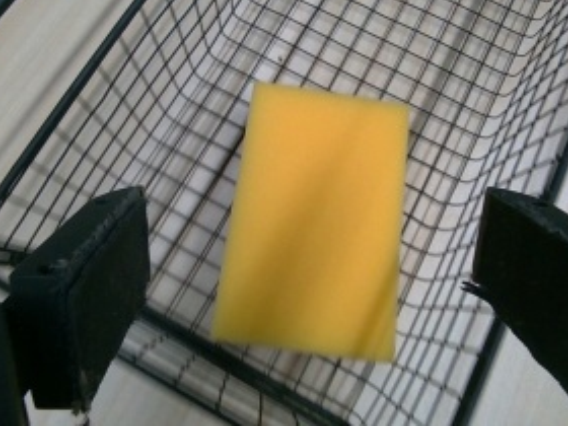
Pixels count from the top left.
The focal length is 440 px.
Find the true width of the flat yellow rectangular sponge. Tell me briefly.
I'd estimate 3 in.
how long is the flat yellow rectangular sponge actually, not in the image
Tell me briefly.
I'd put the flat yellow rectangular sponge at 4 in.
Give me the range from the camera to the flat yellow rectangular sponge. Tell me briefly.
It's 7 in away.
